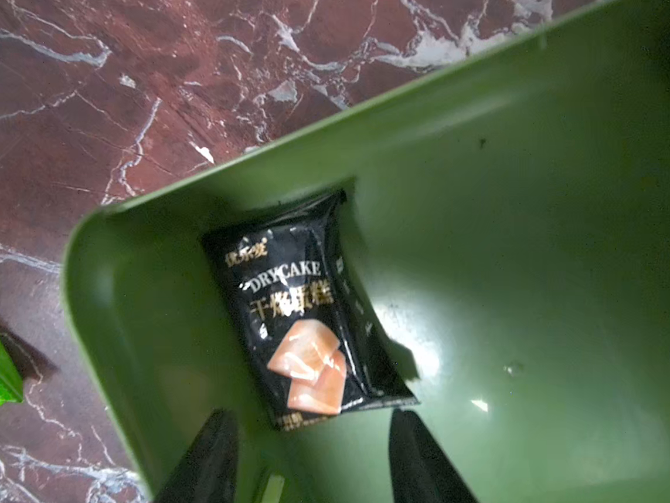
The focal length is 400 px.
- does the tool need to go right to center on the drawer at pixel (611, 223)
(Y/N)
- Y
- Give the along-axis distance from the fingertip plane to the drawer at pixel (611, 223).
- Roughly 1.9 in ahead of the tips.
